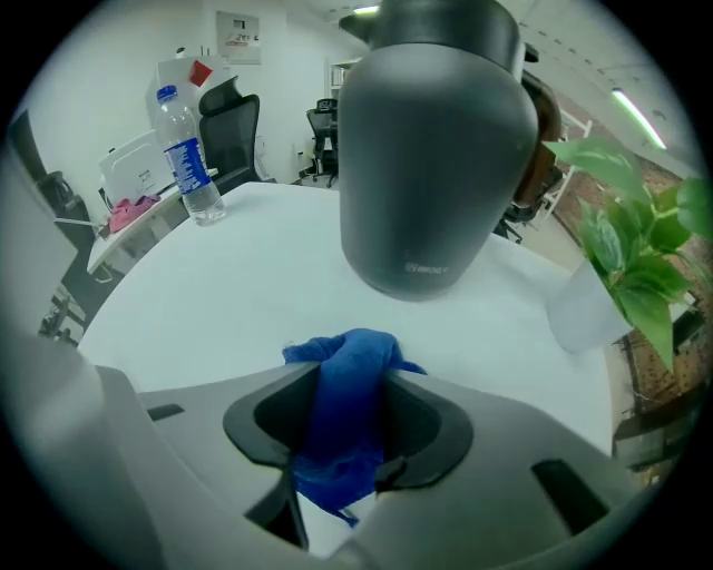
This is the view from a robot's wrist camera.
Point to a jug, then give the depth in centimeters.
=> (435,145), 6.1 centimetres
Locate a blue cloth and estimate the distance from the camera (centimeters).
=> (347,367), 9.6 centimetres
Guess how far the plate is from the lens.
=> no plate visible
